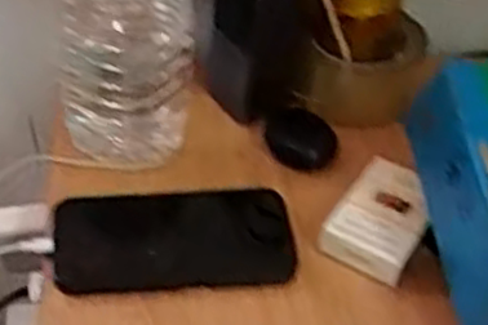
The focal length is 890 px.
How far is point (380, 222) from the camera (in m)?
0.606
